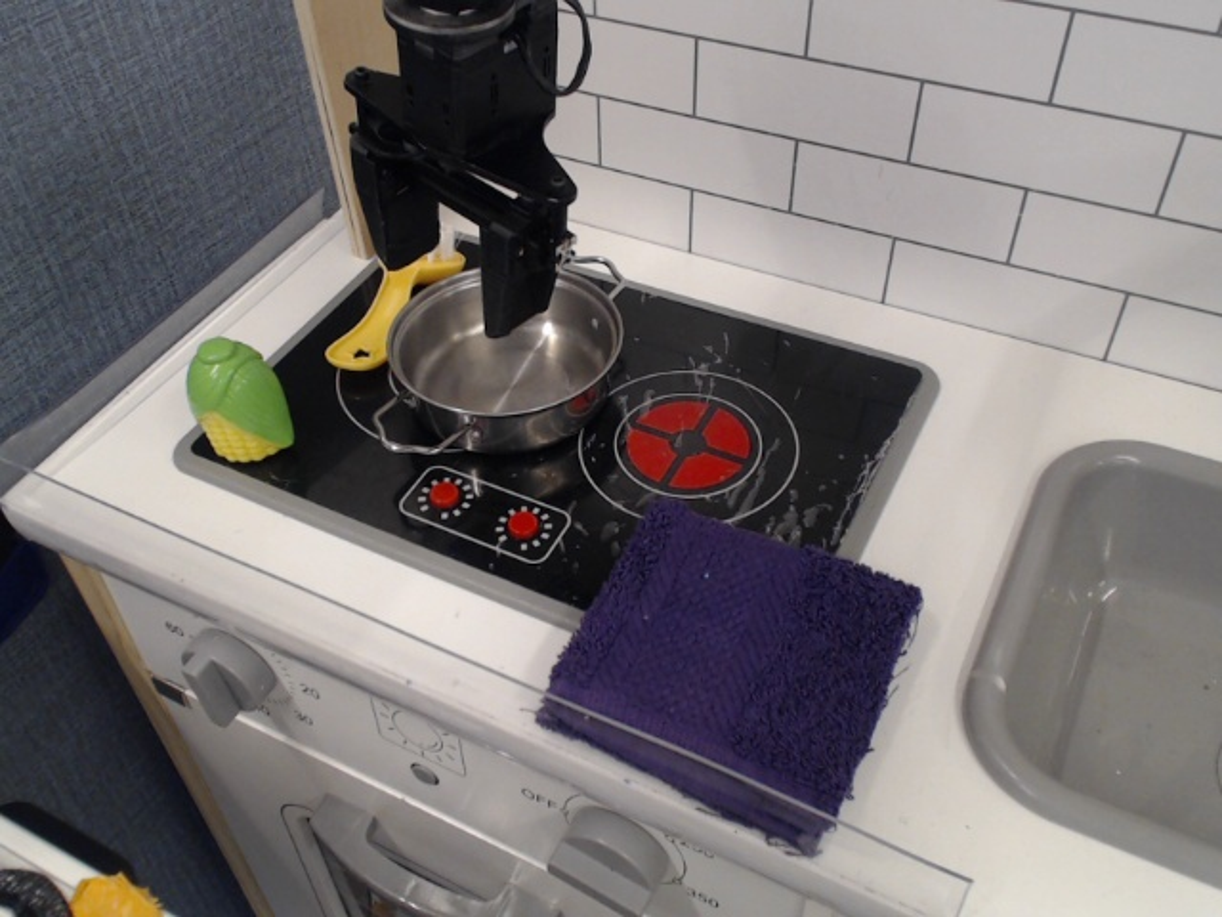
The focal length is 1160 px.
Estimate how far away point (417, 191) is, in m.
0.426
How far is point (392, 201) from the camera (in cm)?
41.8
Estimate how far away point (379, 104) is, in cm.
39.2
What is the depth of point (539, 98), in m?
0.386
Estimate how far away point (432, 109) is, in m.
0.368
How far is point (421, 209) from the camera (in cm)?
43.2
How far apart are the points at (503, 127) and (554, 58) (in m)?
0.029
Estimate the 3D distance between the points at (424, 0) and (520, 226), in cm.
7.2
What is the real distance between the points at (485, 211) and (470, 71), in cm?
4.8
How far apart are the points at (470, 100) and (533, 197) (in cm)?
3.6
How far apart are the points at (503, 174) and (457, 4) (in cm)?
5.2
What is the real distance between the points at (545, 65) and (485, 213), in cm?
5.1
